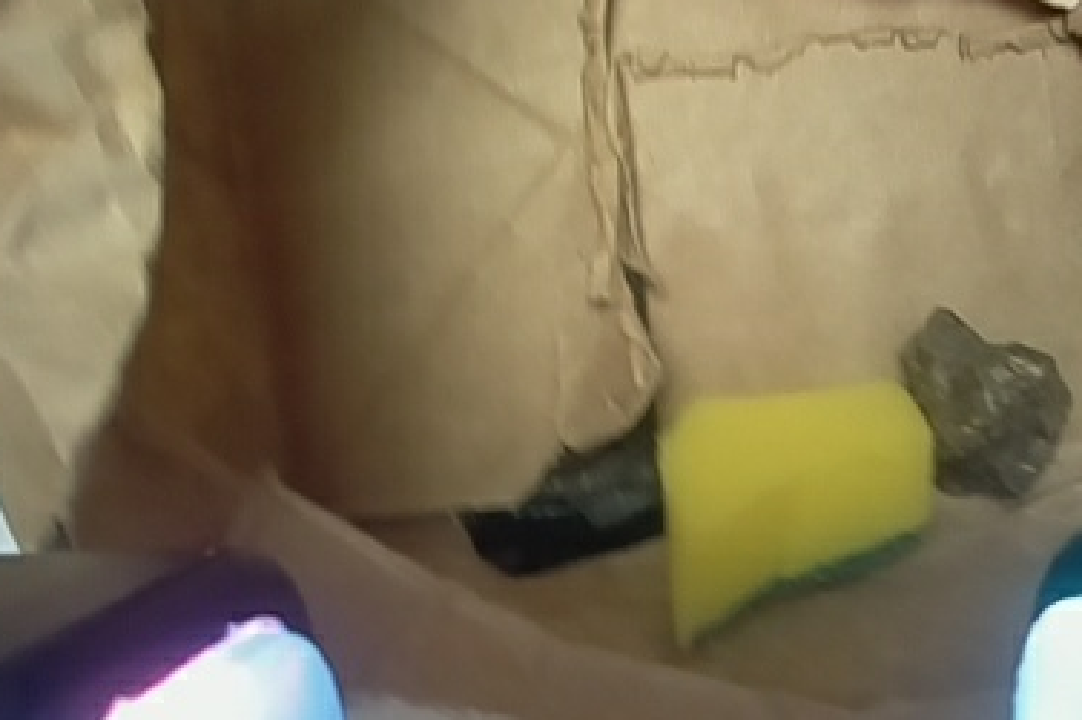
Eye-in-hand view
- the grey rock at 994,403 - width: 3 centimetres
- the grey rock at 994,403 z-depth: 18 centimetres
